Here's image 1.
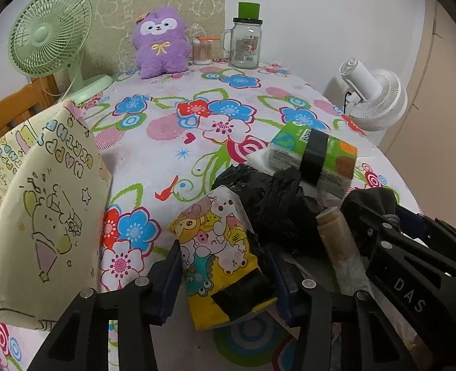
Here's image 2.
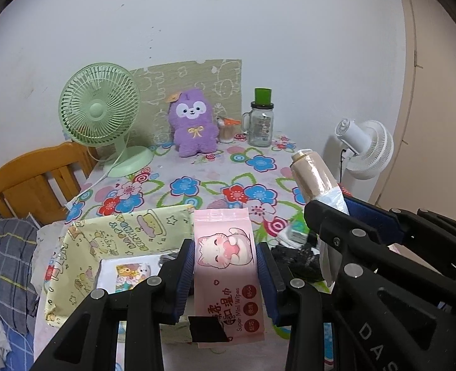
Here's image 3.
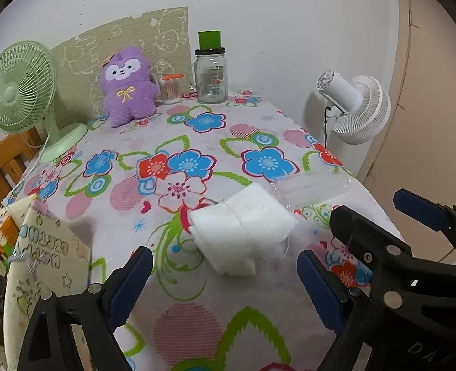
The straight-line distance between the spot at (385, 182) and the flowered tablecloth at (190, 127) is 1.20 metres.
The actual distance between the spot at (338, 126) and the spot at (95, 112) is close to 0.81 metres.
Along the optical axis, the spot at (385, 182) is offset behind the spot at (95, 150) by 0.59 metres.
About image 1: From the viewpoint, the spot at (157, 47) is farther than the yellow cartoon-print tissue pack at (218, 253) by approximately 0.24 metres.
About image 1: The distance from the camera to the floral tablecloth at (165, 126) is 0.24 metres.
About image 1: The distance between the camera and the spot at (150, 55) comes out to 0.35 metres.
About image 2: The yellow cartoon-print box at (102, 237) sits 0.24 metres from the camera.
